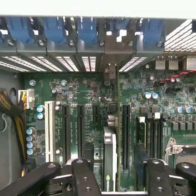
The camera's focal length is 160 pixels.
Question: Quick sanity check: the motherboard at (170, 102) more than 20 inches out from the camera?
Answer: No.

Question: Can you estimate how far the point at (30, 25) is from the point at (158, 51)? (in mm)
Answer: 87 millimetres.

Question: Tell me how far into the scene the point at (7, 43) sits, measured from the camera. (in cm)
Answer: 11.0 centimetres.

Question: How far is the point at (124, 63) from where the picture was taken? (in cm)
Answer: 15.0 centimetres.

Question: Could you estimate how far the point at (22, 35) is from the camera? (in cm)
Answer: 9.9 centimetres.

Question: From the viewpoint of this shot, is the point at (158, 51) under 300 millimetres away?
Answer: Yes.

